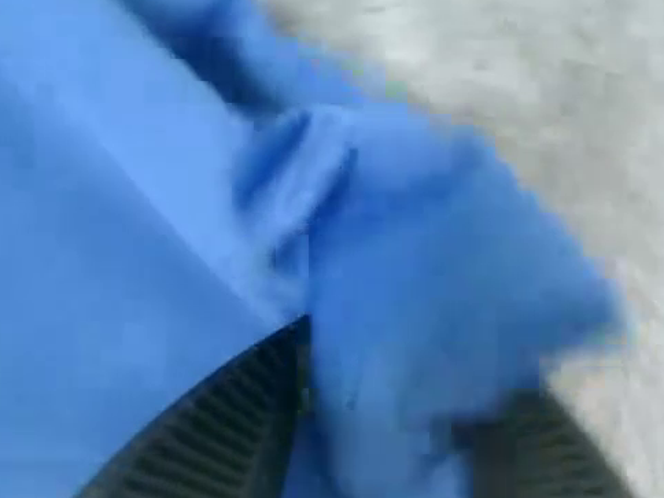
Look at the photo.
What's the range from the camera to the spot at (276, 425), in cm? Roughly 10.4 cm from the viewpoint.
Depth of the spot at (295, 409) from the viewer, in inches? It's about 4.6 in away.
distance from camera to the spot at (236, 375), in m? Around 0.111 m.
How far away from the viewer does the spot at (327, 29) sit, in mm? The camera is 134 mm from the spot at (327, 29).
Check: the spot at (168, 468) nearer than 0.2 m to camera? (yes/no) Yes
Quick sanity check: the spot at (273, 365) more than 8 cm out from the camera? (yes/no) Yes
